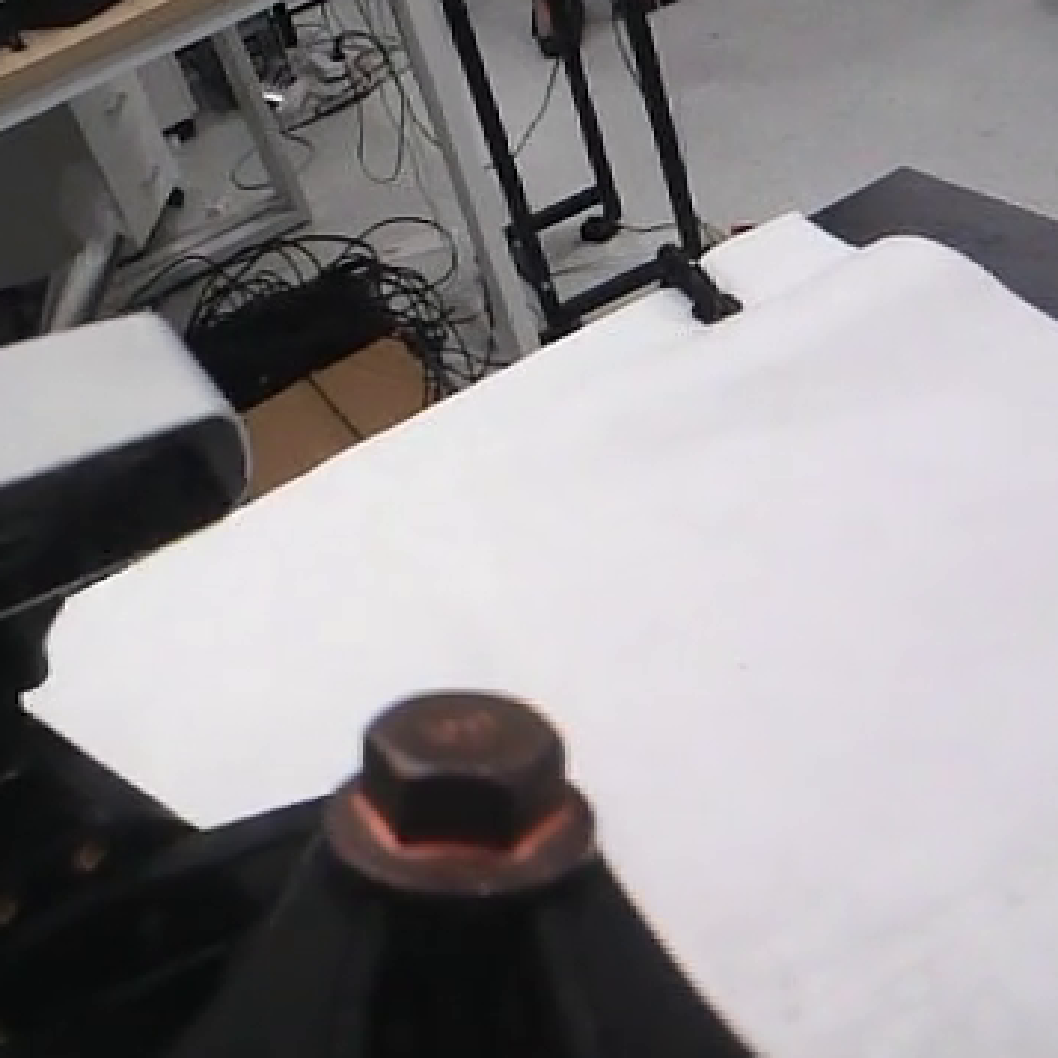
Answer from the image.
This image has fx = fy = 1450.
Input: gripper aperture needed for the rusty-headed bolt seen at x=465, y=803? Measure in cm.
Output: approx. 1.8 cm
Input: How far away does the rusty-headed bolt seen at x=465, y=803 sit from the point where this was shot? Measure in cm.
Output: approx. 10.4 cm
